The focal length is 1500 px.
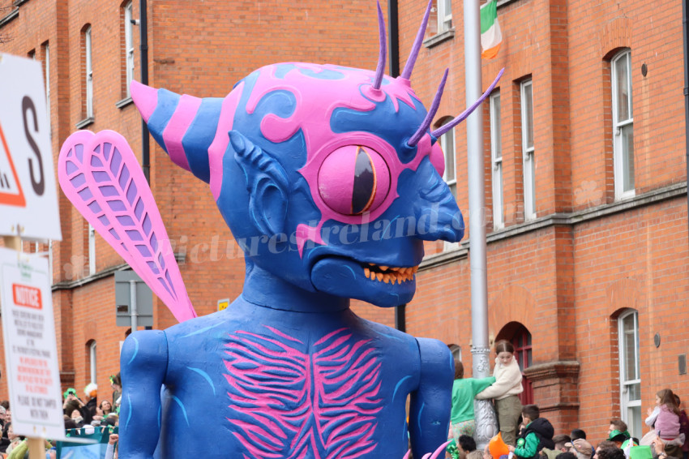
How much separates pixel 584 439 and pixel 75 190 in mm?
6945

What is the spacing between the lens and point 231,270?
28.2 metres

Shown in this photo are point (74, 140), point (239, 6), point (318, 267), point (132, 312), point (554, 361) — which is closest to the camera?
point (318, 267)

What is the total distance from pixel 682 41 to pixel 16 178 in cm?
1482

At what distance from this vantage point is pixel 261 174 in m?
5.97

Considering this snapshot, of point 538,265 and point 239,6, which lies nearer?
point 538,265

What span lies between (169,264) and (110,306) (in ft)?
81.6

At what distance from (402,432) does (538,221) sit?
15.0m

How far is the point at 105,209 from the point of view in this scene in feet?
22.7

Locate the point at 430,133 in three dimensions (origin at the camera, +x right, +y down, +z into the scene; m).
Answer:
(0.36, -0.40, 6.19)

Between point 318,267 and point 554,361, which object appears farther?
point 554,361

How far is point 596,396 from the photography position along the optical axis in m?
19.9

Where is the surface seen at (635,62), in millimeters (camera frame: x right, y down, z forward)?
(3746, -2152, 19266)

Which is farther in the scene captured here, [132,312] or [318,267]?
[132,312]

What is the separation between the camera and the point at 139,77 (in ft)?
94.5

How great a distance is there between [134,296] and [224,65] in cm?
1225

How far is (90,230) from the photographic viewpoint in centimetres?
3250

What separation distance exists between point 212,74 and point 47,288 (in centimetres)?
2427

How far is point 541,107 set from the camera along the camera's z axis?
69.6 feet

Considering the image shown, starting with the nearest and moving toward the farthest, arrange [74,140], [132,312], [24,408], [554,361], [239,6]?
[24,408]
[74,140]
[132,312]
[554,361]
[239,6]

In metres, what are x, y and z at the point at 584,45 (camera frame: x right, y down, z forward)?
(3.28, -2.51, 20.45)

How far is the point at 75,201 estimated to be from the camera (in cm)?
696

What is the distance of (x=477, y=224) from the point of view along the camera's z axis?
53.0 ft
